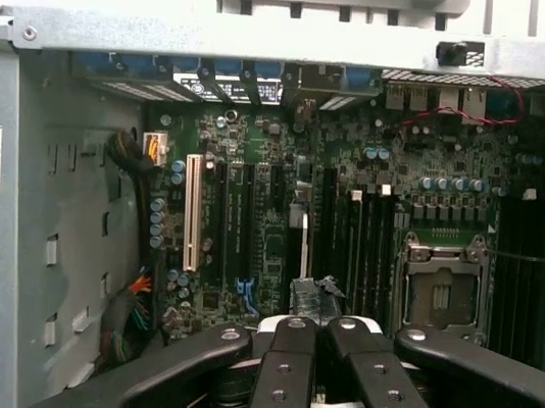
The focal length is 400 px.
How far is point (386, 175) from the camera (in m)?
0.310
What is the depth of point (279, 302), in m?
0.314
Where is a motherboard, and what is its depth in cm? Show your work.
Location: (373, 198)
Edges: (151, 212), (498, 215)
Span in pixels = sqrt((498 - 151)**2 + (215 - 212)**2) = 347 px
Physical span ~ 27.1 cm
Depth = focal length * physical span / span in pixels = 400 * 27.1 / 347 = 31.2 cm
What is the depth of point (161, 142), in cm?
28.7
